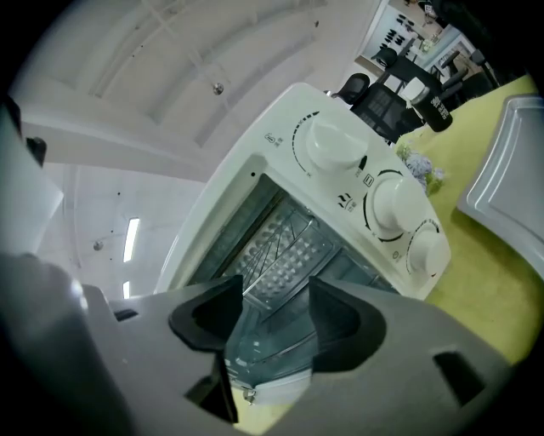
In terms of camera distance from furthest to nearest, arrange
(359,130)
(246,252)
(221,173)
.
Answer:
(246,252), (221,173), (359,130)

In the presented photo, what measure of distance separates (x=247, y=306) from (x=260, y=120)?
455 mm

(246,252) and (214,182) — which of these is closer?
(214,182)

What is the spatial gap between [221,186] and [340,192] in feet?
0.280

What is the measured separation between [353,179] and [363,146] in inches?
0.93

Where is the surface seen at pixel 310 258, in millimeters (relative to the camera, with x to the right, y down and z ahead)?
(107, 126, 355)

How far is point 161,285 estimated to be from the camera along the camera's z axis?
0.109 meters

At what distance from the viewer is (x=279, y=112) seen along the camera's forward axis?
8.0 cm

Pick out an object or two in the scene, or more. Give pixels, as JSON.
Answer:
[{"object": "wire rack", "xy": [285, 248]}]

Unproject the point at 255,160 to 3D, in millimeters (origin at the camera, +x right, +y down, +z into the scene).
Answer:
(-13, -40, 89)

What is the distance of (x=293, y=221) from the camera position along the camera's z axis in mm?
357

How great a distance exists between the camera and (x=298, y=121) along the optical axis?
0.262ft

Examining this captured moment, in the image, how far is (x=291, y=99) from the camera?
7.8 centimetres

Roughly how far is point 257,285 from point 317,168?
403mm

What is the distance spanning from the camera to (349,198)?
8.2 centimetres

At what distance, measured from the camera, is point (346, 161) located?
67mm

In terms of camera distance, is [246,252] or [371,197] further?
[246,252]

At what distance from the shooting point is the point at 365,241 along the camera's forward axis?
0.282 feet
